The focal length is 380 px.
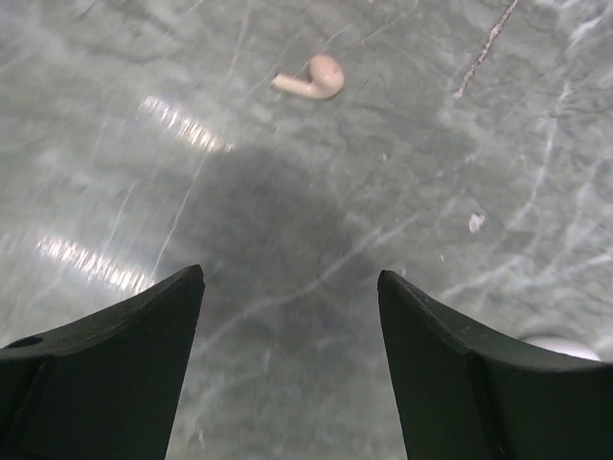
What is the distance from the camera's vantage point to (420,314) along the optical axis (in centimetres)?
9.7

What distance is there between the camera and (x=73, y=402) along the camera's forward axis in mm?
68

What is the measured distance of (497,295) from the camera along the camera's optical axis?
21.2 cm

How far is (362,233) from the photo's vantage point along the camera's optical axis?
19.0 centimetres

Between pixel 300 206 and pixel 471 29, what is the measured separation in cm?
12.4

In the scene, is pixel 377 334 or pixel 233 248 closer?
pixel 233 248

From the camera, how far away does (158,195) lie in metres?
0.17

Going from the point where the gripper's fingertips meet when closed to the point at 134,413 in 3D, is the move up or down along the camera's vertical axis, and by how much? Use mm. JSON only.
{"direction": "down", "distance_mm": 27}

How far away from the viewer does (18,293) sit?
0.529 ft

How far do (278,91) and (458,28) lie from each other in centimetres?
9.6

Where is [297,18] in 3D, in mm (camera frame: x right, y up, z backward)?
(-4, 96, -168)

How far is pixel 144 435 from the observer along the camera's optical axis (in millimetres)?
98

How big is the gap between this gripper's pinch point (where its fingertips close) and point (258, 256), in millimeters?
36

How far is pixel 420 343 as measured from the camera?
0.313ft

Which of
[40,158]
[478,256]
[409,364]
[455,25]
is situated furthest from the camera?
[478,256]

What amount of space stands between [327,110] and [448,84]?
2.55 inches

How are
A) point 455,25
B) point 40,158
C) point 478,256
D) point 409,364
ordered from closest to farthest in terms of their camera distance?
point 409,364, point 40,158, point 455,25, point 478,256

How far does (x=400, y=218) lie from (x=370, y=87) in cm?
6.6

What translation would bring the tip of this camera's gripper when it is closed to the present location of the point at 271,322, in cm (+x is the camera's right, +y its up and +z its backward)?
(-1.1, -2.7, -3.7)

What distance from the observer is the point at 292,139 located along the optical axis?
17.5cm

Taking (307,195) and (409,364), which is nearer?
(409,364)

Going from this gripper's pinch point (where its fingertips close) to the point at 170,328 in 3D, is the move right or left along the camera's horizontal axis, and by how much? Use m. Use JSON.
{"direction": "left", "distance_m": 0.036}

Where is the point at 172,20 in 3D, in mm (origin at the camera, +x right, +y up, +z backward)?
(-56, 90, -158)

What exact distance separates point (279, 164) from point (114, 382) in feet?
0.39

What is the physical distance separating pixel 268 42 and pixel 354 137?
5.8cm

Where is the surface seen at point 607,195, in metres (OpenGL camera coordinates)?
(0.177, 0.022, -0.218)
